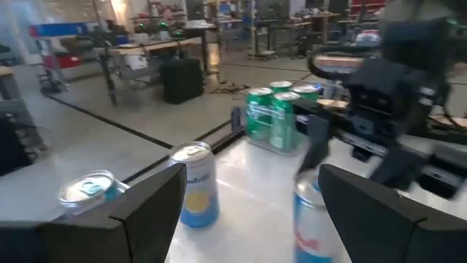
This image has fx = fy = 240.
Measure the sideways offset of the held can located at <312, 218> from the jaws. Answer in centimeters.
right 6.3
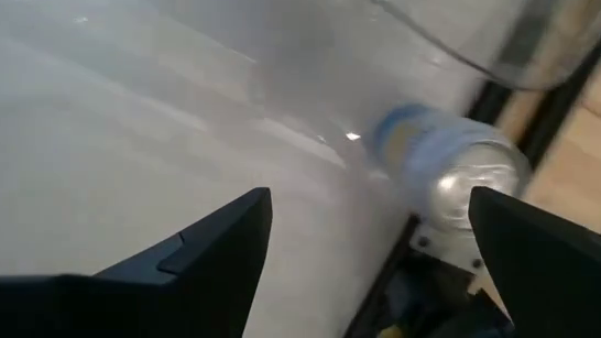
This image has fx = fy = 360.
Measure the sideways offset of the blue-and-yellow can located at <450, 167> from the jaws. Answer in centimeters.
right 4.9
